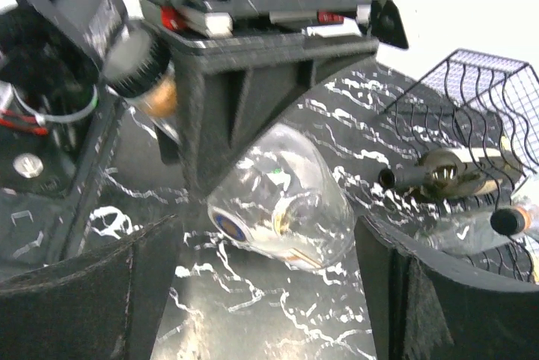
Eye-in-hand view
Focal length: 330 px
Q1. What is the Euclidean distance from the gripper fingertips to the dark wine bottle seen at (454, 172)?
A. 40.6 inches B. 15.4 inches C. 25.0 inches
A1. B.

